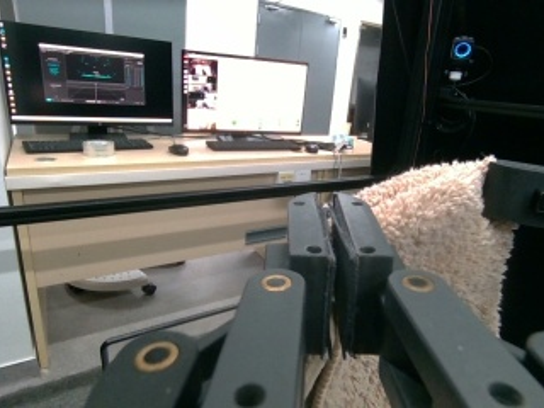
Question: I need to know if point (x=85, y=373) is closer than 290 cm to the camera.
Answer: Yes

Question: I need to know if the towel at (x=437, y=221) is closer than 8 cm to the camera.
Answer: No

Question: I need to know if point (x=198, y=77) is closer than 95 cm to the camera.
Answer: No

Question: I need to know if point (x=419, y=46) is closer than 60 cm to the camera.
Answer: No

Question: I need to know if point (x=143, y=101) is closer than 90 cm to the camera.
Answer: No

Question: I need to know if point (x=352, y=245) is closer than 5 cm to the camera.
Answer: No

